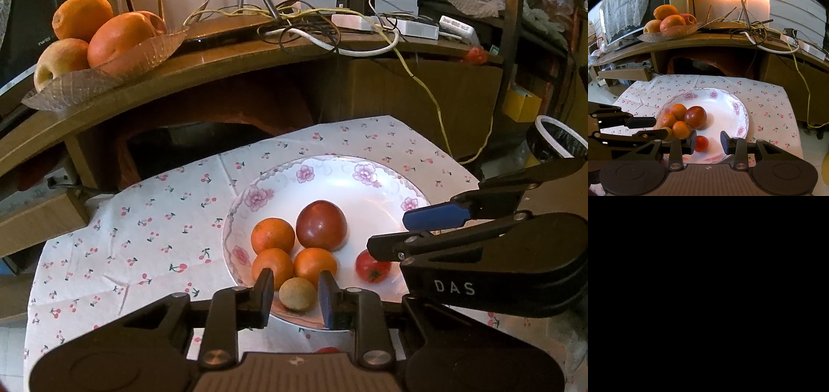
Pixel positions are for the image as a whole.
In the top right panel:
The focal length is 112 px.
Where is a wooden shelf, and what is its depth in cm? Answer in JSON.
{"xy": [708, 40], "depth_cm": 27.2}
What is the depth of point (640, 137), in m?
0.108
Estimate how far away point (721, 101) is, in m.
0.249
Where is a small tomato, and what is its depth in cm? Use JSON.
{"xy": [701, 143], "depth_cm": 17.1}
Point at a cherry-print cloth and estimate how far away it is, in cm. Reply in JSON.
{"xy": [768, 105], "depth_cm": 25.2}
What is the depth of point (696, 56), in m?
0.391
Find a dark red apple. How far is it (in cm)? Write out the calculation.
Position in the image: (695, 117)
Opposite edges: (687, 109), (704, 125)
Apparent size = √((704 - 687)² + (125 - 109)²) = 23 px
Physical size ≈ 4.2 cm
Depth = focal length × physical size / apparent size = 112 × 4.2 / 23 = 20.5 cm
